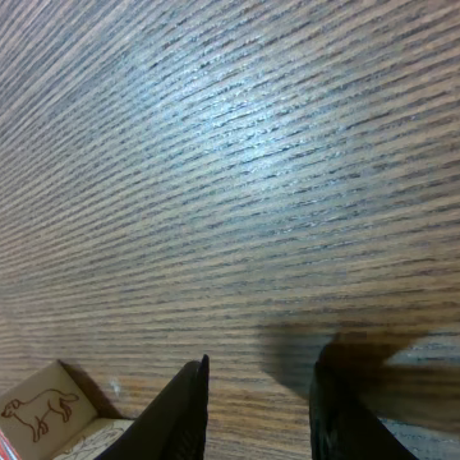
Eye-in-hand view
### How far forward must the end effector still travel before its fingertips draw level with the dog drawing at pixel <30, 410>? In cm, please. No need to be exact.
About 4 cm

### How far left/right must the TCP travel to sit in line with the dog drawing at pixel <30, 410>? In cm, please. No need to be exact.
Left by 8 cm

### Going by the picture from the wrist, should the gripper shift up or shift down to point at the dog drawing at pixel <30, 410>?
Down

